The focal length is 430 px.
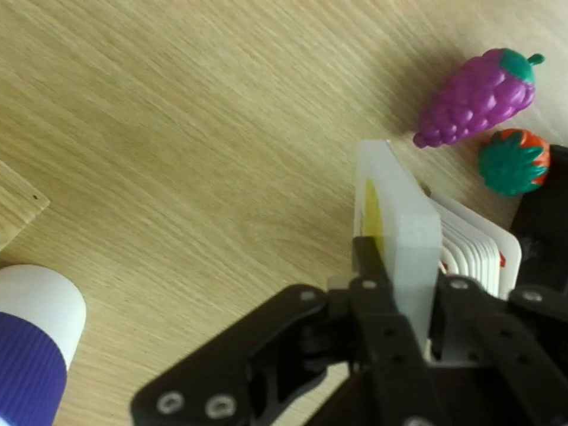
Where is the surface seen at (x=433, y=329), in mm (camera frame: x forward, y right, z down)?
(133, 47, 36)

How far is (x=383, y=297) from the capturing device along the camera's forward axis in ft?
0.389

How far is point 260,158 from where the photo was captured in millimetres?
281

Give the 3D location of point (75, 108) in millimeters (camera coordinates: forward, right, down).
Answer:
(257, -119, -60)

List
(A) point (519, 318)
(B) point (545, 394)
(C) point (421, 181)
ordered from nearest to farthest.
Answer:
(B) point (545, 394) → (A) point (519, 318) → (C) point (421, 181)

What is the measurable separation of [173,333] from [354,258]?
201mm

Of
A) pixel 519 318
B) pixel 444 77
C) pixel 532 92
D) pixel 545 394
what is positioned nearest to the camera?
pixel 545 394

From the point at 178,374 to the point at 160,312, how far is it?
22.8cm

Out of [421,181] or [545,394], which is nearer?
[545,394]

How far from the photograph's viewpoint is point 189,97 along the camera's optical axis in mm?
263

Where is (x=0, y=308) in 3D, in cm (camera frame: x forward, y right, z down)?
(23.3, -14.5, 4.9)

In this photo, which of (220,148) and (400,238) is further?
(220,148)

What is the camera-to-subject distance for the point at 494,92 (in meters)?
0.243

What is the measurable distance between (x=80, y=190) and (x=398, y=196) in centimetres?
20.8

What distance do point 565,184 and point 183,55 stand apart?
0.259 metres

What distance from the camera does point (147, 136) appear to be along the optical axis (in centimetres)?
26.7

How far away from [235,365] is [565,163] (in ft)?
0.930

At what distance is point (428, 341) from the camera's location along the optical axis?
0.135 metres

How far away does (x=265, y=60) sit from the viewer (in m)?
0.261

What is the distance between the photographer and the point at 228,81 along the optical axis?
0.862ft

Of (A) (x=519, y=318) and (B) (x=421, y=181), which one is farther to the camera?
(B) (x=421, y=181)

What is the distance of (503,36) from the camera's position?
10.84 inches

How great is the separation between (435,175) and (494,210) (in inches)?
2.33
